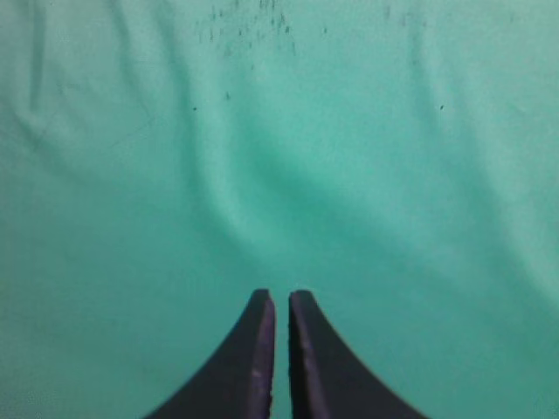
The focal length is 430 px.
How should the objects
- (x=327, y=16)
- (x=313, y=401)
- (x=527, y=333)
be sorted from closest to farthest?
(x=313, y=401) → (x=527, y=333) → (x=327, y=16)

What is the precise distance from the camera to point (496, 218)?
0.224m

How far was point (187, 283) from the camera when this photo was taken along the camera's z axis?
0.241 metres

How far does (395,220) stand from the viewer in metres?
0.230

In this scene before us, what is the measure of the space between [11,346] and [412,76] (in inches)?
10.85

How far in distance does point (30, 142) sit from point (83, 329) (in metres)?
0.119

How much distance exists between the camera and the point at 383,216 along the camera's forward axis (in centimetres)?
23.1

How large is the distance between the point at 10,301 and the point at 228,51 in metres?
0.195

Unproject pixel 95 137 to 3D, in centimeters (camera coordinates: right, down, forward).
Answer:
(-11.2, -3.4, 26.1)

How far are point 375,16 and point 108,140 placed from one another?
17.3 centimetres

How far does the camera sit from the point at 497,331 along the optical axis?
216 millimetres

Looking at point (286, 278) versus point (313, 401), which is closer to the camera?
point (313, 401)

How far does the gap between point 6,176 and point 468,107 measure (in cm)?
27.5

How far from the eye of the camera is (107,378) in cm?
24.0

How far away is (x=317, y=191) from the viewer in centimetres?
23.8

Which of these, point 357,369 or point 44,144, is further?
point 44,144

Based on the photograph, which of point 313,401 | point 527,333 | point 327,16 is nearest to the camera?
point 313,401

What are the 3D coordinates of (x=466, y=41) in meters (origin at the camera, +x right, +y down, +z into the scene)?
(0.102, -0.084, 0.238)

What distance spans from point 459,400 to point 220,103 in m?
0.203

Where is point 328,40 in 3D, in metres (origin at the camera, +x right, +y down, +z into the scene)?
(0.027, -0.089, 0.249)

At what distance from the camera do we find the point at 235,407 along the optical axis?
65 millimetres

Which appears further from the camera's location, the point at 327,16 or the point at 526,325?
the point at 327,16

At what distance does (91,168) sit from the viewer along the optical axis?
0.259 meters
